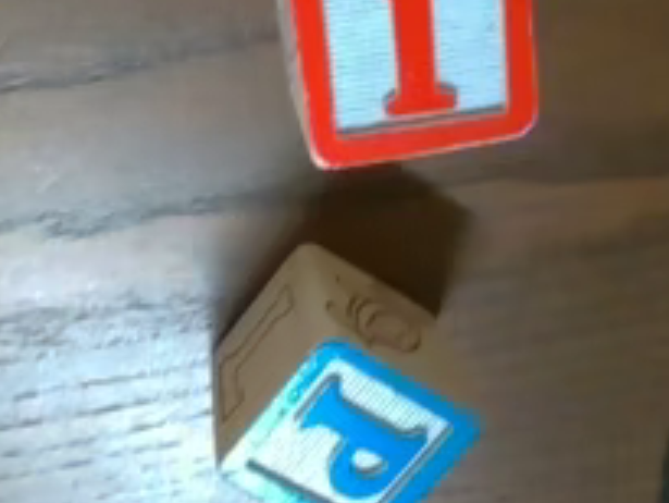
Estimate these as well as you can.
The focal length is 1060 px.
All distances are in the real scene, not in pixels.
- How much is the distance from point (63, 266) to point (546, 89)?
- ~8.4 centimetres.
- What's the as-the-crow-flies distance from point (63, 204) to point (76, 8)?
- ~3.3 centimetres.
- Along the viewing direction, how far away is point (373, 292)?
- ~17.7 centimetres.
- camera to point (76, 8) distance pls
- ~15.6 centimetres.
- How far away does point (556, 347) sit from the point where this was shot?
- ~19.6 centimetres.
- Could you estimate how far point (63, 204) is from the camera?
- ~17.0 centimetres.
